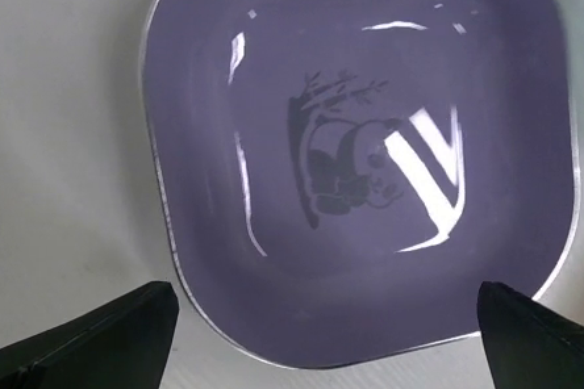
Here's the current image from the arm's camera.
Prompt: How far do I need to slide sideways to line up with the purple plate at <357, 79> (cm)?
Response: right 1.1 centimetres

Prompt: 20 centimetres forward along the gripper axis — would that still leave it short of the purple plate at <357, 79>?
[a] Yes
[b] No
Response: [b] No

